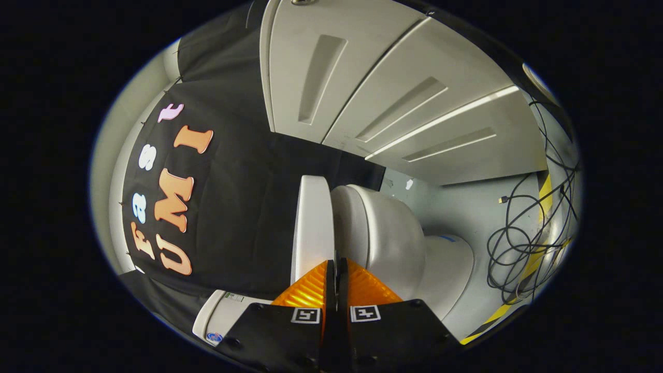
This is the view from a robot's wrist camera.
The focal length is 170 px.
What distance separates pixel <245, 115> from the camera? around 85.2 cm
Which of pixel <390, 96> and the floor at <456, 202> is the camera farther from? the floor at <456, 202>
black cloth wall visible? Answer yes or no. yes
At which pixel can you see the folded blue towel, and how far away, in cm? not in view
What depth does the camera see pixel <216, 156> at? around 81.4 cm
